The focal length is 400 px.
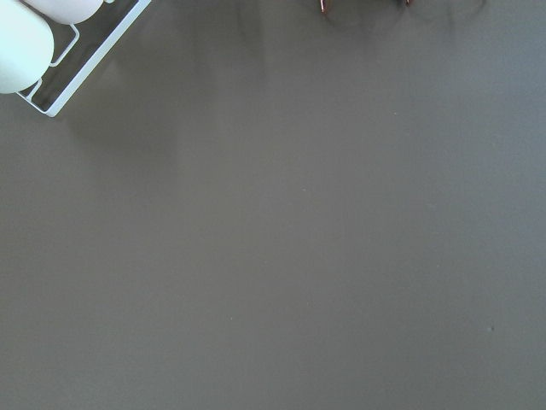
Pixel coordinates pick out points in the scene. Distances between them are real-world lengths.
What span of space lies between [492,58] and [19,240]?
20.96 inches

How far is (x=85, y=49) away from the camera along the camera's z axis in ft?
1.37

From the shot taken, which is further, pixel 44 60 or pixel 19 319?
pixel 19 319

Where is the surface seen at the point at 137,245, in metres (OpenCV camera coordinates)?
(-0.139, 0.040, 0.407)

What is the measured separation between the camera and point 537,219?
411 mm

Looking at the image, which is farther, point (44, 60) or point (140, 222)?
point (140, 222)

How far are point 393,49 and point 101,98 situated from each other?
314mm

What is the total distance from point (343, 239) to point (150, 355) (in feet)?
0.75

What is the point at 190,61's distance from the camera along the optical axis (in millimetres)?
420

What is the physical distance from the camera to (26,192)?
1.344 ft

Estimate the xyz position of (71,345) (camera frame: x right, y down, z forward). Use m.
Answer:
(-0.204, 0.141, 0.400)

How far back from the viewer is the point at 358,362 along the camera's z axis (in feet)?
1.31

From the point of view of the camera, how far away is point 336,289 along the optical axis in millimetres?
405

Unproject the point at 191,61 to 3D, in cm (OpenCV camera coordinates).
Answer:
(-8.6, -15.4, 42.0)

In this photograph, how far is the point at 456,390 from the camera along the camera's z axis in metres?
0.40

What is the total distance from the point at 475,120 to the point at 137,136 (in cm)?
35.6

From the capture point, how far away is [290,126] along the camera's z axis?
0.42 metres

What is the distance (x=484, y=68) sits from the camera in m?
0.42

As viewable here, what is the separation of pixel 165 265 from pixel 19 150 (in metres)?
0.20

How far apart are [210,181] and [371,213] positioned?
17.1 cm
